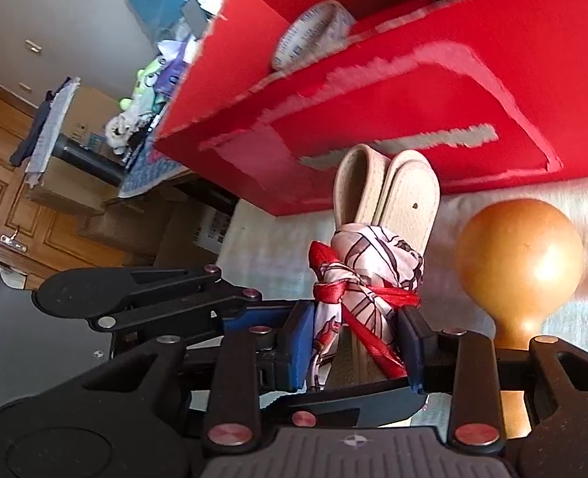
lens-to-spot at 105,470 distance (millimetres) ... 48
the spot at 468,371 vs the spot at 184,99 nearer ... spot at 468,371
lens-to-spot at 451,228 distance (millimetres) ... 236
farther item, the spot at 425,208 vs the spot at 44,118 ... spot at 44,118
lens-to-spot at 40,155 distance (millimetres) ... 1110
